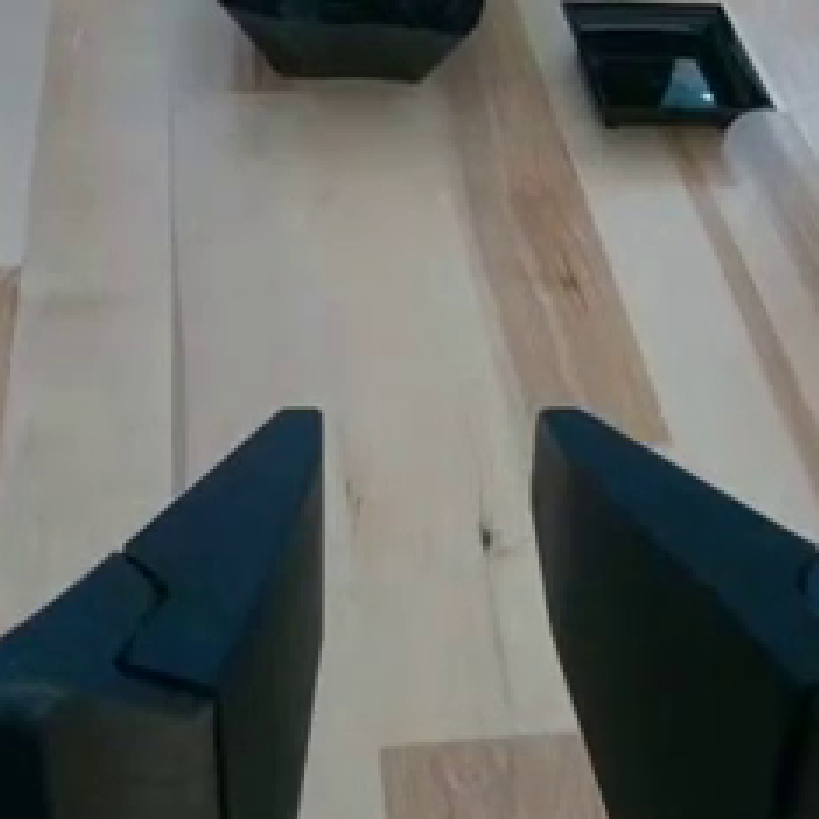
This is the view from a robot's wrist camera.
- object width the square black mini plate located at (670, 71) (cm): 5.8
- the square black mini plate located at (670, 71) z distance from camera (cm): 41.0
